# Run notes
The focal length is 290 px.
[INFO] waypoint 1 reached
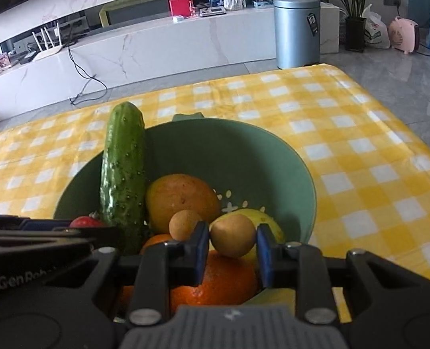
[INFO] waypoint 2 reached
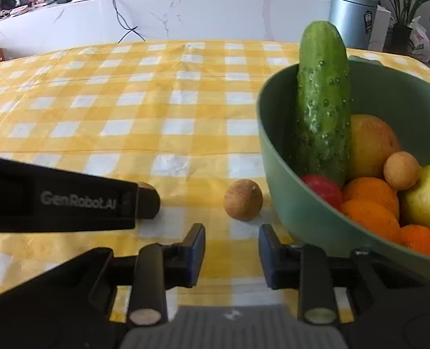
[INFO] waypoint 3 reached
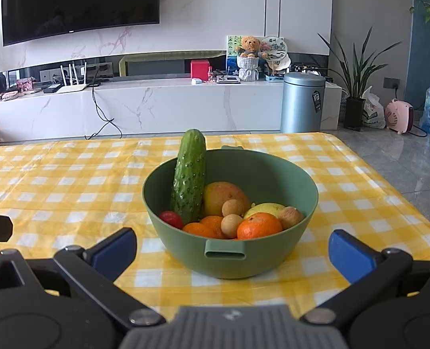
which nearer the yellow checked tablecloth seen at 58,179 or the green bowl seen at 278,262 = green bowl
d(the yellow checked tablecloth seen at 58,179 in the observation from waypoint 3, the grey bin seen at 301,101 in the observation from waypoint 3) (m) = 1.39
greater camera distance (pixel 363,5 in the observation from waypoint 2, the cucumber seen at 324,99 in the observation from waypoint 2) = pixel 363,5 in the observation from waypoint 2
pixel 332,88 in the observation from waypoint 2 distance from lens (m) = 0.17
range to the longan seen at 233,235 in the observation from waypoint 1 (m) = 0.14
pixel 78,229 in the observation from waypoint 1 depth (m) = 0.14
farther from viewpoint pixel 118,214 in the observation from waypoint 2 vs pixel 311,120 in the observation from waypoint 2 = pixel 311,120 in the observation from waypoint 2
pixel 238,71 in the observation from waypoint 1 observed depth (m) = 1.57
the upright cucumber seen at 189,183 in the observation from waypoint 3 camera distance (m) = 0.34
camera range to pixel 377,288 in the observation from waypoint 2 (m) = 0.06
